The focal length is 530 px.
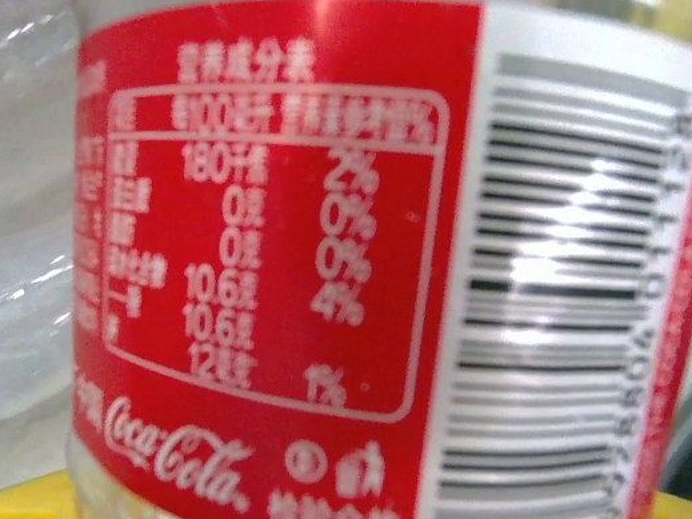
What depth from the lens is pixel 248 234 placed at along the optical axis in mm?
45

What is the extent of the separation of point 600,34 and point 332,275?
3.0cm

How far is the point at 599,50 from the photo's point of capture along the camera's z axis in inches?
1.78

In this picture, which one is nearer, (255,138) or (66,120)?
(255,138)

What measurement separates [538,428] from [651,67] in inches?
1.30

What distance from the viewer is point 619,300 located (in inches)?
1.97

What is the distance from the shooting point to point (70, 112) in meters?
0.222

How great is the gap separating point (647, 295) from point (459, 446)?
0.078ft

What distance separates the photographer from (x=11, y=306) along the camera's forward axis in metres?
0.149

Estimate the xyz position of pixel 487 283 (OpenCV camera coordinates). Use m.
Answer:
(0.012, 0.002, 0.045)

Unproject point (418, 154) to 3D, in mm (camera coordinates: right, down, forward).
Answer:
(6, -9, 43)

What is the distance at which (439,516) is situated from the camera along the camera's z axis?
0.046 meters

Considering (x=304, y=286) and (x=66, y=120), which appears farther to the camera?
(x=66, y=120)

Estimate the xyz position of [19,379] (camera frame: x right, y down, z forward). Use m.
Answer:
(-0.104, 0.038, 0.157)

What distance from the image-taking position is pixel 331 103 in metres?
0.043

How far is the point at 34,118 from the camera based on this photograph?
0.707 ft

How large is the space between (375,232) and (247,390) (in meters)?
0.018

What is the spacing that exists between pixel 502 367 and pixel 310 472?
0.019 metres

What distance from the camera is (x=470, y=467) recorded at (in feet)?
0.151

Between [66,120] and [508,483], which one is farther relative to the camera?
[66,120]

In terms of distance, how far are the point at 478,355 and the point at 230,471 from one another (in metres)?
0.025
